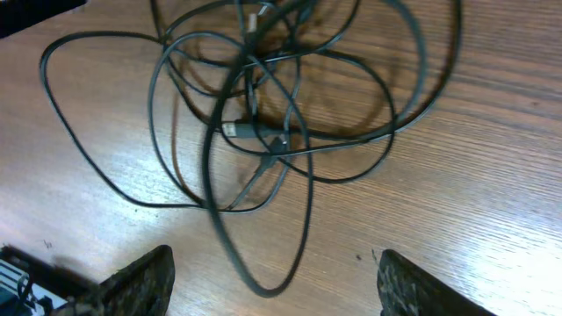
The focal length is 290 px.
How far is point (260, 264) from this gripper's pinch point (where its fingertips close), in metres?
0.190

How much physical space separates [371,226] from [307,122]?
0.094 metres

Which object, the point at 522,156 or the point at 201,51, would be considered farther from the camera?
the point at 201,51

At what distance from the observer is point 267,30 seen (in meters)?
0.210

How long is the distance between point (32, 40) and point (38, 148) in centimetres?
13.0

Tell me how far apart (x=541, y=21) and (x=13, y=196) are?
1.941 feet

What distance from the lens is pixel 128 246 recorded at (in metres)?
0.337

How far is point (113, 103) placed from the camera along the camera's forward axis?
285mm

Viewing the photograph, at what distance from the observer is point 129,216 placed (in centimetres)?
32.2

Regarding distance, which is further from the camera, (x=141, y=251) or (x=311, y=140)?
(x=141, y=251)

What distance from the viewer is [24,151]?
365mm

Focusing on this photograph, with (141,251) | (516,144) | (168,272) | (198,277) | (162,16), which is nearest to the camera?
(168,272)

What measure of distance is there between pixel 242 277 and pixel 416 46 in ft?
0.820

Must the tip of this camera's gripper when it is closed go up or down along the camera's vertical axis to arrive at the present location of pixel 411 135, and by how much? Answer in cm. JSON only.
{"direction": "up", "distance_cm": 4.9}

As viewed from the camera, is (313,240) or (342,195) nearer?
(342,195)

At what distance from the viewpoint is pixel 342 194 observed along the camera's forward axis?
0.223 metres

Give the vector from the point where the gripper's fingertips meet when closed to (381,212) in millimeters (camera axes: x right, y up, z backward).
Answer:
(78, -7, -120)

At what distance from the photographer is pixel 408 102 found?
18.8cm

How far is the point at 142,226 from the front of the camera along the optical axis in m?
0.318

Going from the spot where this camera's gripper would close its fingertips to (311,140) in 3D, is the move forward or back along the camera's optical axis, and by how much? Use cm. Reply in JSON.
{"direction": "forward", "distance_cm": 12.6}

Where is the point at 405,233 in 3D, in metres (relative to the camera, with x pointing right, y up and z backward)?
(0.095, -0.057, -0.213)

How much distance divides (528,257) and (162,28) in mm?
323

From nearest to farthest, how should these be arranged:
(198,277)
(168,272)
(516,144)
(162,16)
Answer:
1. (168,272)
2. (516,144)
3. (162,16)
4. (198,277)

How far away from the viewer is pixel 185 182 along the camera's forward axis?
27.8 centimetres

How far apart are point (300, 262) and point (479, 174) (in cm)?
15.5

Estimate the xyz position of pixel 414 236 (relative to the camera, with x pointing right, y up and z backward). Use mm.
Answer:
(101, -59, -211)

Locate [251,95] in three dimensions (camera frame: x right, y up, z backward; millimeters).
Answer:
(-21, 49, -227)
